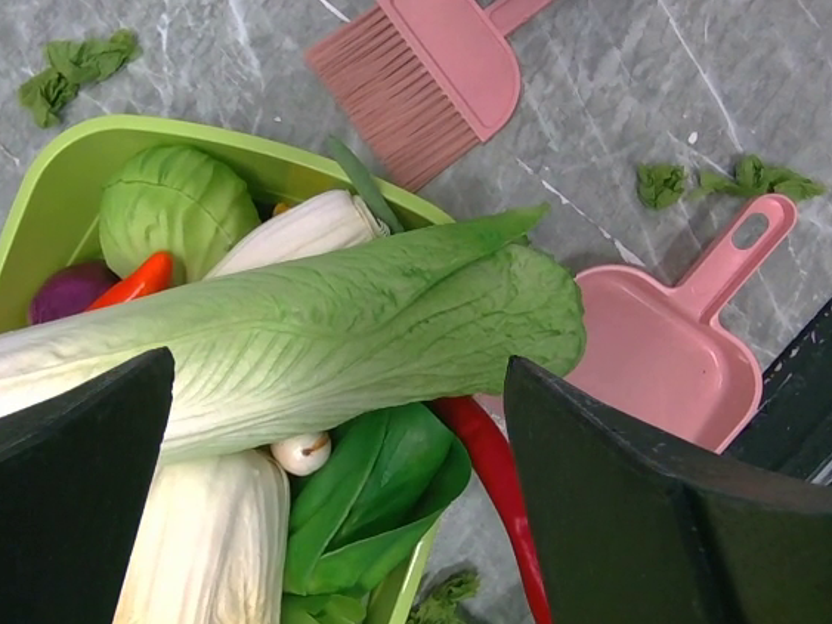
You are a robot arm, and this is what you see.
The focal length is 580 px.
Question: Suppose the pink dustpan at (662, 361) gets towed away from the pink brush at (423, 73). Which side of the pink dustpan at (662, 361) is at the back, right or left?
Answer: left

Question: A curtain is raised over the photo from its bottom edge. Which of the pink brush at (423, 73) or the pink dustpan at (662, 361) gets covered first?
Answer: the pink dustpan

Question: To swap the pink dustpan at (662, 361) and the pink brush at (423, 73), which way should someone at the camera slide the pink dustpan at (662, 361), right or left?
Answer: left

